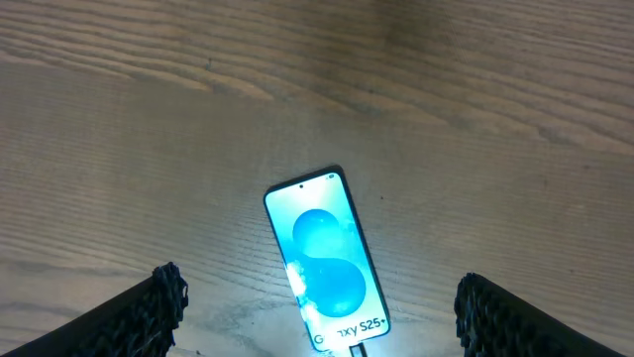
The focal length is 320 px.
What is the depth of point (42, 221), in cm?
30.9
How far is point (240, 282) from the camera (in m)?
0.304
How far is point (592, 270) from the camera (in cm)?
29.1
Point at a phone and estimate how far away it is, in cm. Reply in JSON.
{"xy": [313, 217], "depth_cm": 29.0}
